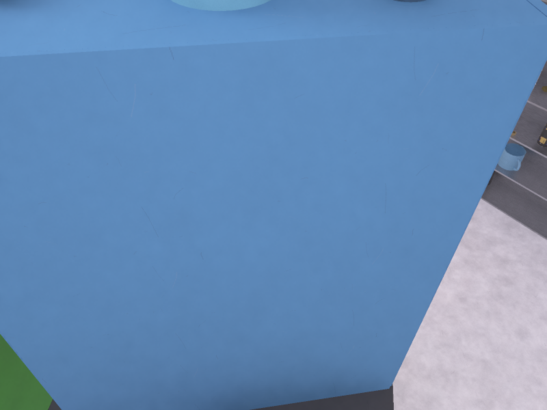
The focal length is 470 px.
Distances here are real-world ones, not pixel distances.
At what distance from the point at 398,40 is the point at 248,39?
3.79 inches

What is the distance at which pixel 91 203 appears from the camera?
36.3cm

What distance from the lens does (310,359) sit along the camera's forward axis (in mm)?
619

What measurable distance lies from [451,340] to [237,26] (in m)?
1.691

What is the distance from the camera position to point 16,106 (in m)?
0.295

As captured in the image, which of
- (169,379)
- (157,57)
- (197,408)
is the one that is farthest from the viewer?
(197,408)

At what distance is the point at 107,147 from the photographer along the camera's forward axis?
327 millimetres

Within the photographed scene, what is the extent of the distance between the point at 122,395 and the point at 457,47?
55.5 cm

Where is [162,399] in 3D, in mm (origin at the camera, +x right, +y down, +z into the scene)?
(-149, 261, 637)

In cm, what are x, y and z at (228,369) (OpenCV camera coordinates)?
(-5.7, 20.9, 60.3)

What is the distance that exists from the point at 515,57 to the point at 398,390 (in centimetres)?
148.7

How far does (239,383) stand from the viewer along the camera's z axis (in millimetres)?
637

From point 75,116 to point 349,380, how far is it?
54.7 cm

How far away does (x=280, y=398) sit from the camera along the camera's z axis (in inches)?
27.51

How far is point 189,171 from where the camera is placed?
1.163 feet

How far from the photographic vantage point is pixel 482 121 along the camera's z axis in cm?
36.4

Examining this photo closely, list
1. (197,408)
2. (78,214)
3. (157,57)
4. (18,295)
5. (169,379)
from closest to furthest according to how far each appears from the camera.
(157,57)
(78,214)
(18,295)
(169,379)
(197,408)

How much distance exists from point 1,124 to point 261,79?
16.8cm

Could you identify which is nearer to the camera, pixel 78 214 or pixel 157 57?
pixel 157 57

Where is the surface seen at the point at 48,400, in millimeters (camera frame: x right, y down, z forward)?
(-581, 505, 1229)

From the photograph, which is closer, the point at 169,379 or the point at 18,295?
the point at 18,295

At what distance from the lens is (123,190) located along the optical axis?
14.10 inches

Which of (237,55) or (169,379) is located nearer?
(237,55)
